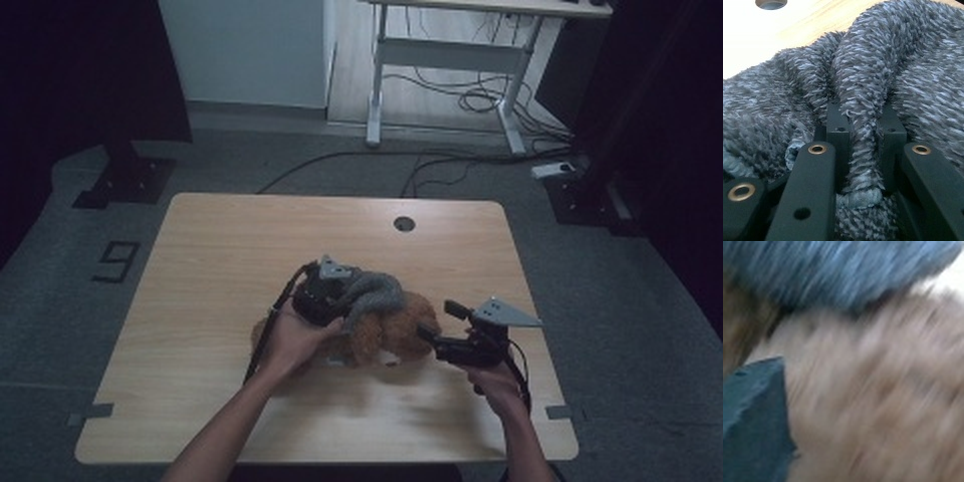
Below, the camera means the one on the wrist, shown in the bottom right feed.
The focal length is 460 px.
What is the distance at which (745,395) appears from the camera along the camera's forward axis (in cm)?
8.1

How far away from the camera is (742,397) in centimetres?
8.1

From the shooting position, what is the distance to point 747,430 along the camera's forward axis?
77 mm

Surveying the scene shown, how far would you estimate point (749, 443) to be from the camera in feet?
0.253

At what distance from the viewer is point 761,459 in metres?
0.082
